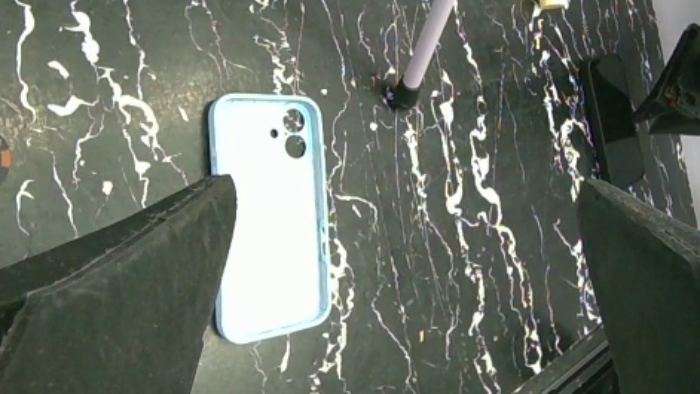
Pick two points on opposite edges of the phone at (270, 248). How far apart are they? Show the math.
Physical span ≈ 15.2 cm
Edges: (265, 96), (274, 335)
Span in pixels = √((274 − 265)² + (335 − 96)²) = 239 px
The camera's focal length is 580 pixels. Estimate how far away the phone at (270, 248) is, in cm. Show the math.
Distance from the camera = focal length × physical span / span in pixels = 580 × 15.2 / 239 = 36.9 cm
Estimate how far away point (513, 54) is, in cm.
56.2
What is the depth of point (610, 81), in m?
0.66
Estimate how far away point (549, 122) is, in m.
0.59
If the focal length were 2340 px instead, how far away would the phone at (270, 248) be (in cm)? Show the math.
Distance from the camera = focal length × physical span / span in pixels = 2340 × 15.2 / 239 = 148.8 cm
